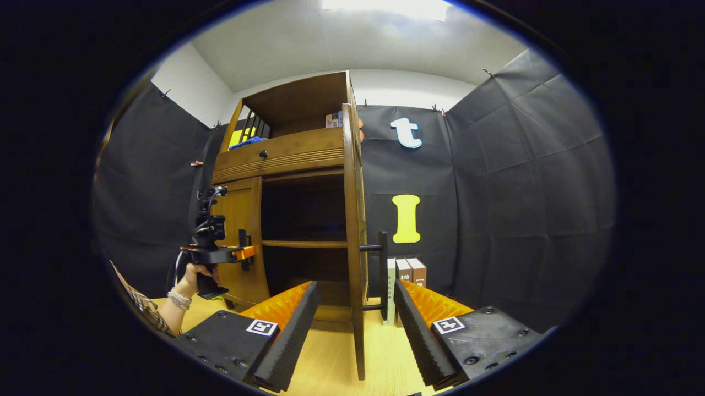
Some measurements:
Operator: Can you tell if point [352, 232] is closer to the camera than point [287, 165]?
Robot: Yes.
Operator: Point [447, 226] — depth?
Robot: Roughly 908 mm.
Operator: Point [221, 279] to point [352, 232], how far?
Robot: Approximately 672 mm.
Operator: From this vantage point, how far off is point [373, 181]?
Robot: Around 974 mm.
